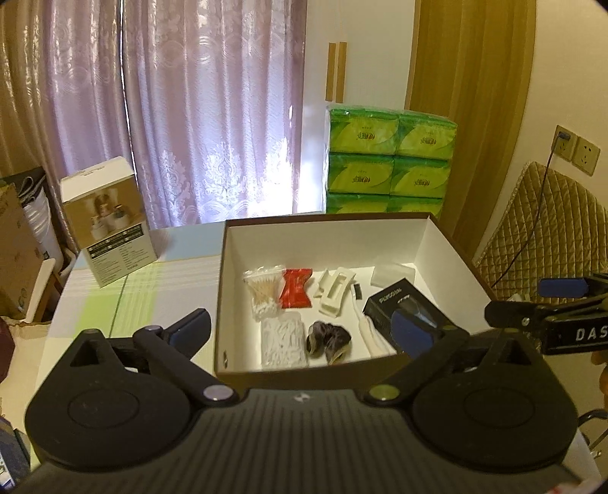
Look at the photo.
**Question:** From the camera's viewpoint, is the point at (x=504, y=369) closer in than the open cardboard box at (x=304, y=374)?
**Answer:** yes

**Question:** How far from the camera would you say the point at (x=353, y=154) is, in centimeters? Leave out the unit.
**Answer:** 50.9

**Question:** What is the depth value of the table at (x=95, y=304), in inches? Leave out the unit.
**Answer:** 15.3

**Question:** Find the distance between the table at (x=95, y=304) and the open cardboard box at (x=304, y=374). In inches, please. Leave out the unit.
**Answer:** 15.6

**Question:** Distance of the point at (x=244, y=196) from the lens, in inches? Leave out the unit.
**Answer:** 56.7

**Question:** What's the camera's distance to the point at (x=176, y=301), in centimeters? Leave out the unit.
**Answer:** 42.3

